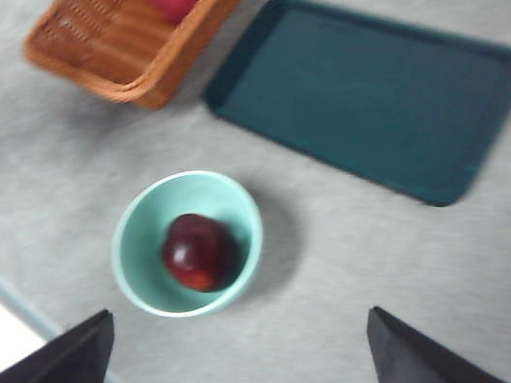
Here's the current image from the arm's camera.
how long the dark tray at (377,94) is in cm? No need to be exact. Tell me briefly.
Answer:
It measures roughly 27 centimeters.
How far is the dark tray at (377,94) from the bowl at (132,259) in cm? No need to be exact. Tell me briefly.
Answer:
That's roughly 26 centimeters.
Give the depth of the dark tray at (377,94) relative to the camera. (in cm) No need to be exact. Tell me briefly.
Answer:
That's 40 centimeters.
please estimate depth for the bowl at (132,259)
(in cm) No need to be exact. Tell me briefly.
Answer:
Roughly 35 centimeters from the viewpoint.
